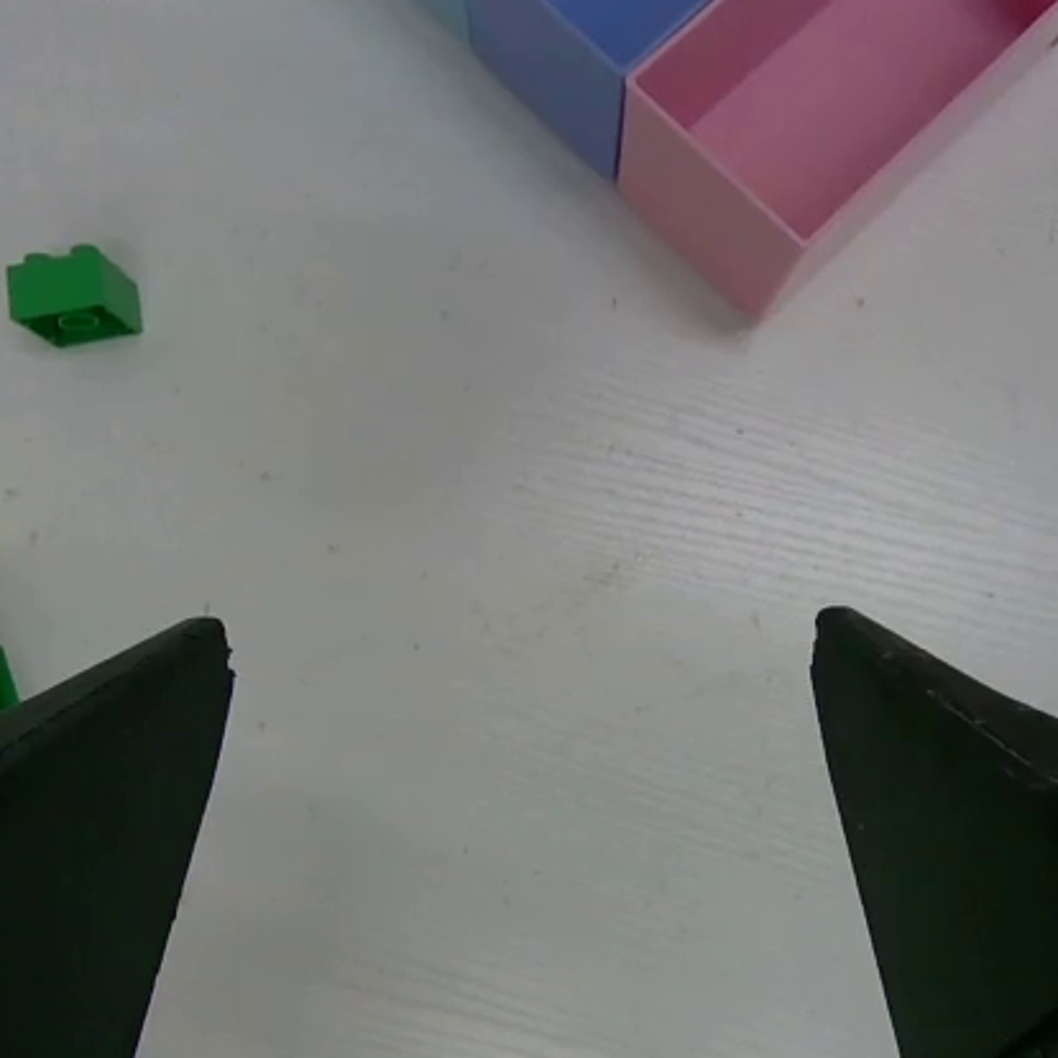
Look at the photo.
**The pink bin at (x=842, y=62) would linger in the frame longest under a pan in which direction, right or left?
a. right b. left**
a

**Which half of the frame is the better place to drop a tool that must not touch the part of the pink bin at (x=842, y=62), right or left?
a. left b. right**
a

